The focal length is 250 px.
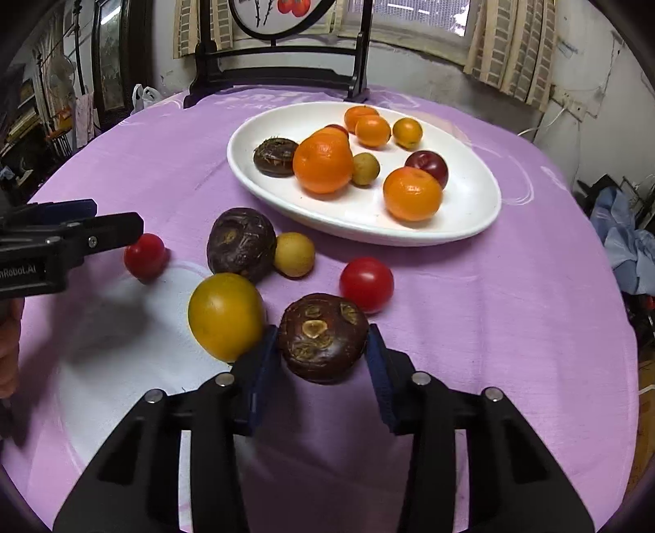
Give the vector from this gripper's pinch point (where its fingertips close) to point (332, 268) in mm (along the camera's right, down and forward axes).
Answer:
(4, -36, 27)

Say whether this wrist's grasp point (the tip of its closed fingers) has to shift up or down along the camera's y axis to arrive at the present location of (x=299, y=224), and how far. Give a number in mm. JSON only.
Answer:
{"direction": "up", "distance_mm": 67}

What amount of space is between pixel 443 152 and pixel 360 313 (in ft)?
0.78

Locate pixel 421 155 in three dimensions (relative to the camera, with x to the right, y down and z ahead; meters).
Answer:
(0.079, -0.092, 0.182)

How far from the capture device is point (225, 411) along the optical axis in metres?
0.06

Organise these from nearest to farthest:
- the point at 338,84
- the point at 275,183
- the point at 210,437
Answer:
the point at 210,437, the point at 275,183, the point at 338,84

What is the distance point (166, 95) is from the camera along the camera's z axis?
99.4 centimetres

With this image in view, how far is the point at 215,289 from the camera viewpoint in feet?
0.34

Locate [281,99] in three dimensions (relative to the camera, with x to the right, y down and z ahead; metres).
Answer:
(-0.074, -0.290, 0.358)

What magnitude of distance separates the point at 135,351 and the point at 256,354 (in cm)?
8.5

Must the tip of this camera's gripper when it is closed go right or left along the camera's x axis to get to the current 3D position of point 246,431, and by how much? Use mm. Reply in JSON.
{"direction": "left", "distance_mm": 25}

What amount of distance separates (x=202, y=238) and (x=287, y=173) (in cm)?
8.8

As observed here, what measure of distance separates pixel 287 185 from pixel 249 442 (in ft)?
0.59

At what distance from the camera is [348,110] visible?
26.1 centimetres

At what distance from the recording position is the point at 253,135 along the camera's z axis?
22.2 cm

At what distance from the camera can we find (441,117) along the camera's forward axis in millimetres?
339

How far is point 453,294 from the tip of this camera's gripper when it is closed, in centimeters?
8.7

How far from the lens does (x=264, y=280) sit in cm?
14.7

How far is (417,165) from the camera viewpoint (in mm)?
181

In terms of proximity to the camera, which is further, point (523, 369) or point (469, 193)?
point (469, 193)

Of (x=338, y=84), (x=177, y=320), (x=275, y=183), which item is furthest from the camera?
(x=338, y=84)

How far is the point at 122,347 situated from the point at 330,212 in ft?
0.55

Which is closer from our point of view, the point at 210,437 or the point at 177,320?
the point at 210,437

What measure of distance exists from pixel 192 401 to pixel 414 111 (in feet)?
1.50

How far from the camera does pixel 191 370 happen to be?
0.11m

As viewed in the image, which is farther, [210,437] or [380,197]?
[380,197]

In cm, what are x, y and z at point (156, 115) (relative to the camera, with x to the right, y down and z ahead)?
(-32.5, -29.4, 33.8)
